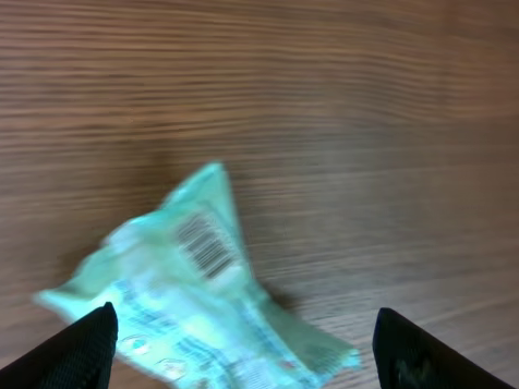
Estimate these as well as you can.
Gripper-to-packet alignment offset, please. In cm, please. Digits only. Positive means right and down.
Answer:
-1.3, 3.6
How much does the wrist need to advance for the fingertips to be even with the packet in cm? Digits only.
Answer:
2.9
